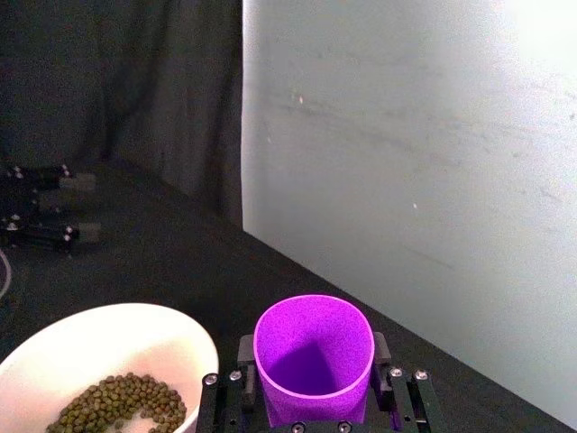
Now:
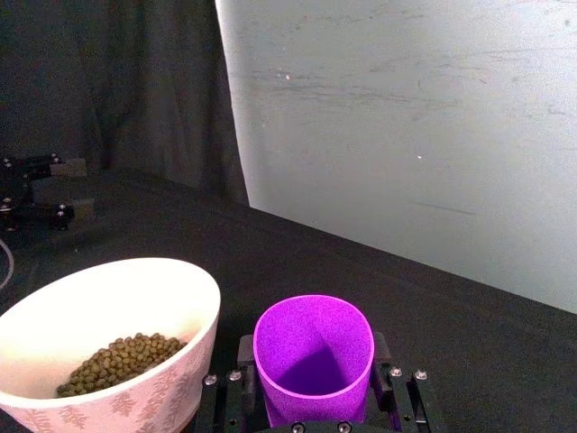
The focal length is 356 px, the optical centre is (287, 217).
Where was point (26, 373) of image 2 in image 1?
[21, 417]
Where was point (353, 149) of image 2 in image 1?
[353, 183]
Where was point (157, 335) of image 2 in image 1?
[147, 377]
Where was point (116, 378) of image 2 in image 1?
[105, 422]
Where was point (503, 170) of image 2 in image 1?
[491, 235]
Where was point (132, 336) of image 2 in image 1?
[123, 376]
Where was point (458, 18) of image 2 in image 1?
[474, 86]
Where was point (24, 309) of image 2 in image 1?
[27, 351]
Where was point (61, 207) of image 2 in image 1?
[68, 230]
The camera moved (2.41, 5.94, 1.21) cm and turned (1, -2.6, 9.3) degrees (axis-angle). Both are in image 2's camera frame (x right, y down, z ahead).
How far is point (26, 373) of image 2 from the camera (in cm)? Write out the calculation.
Same point in image 1: (21, 417)
Lens distortion: small
Corrected for the turn = (21, 417) rotated by (-1, 2.6, -9.3) degrees = (78, 458)
Disparity in y = 458 - 373 = 85 px
Pixels from centre = 458 - 217 = 241 px
Depth = (focal length * move down - pixels from centre * move ahead) / disparity = (356 * 5.94 - 241 * 1.21) / 85 = (2114.64 - 291.61) / 85 = 1823.03 / 85 = 21.4 cm
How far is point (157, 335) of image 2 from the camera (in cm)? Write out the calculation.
Same point in image 1: (147, 377)
Lens distortion: small
Corrected for the turn = (147, 377) rotated by (-1, 2.6, -9.3) degrees = (192, 401)
Disparity in y = 401 - 335 = 66 px
Pixels from centre = 401 - 217 = 184 px
Depth = (focal length * move down - pixels from centre * move ahead) / disparity = (356 * 5.94 - 184 * 1.21) / 66 = (2114.64 - 222.64) / 66 = 1892 / 66 = 28.7 cm
